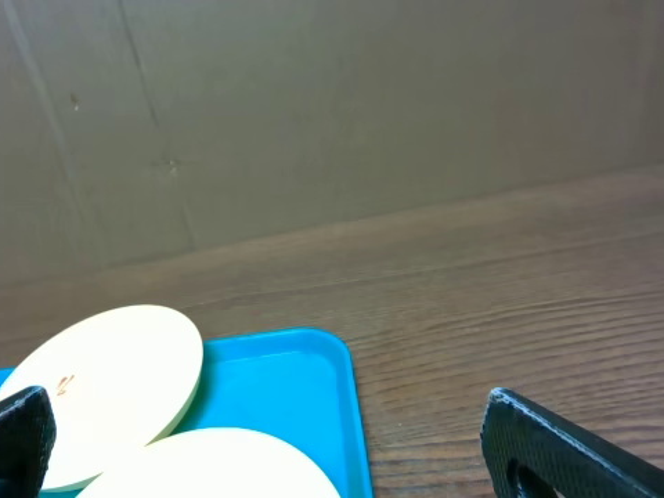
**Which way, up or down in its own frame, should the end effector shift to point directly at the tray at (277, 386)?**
down

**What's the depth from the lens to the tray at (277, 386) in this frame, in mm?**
360 millimetres

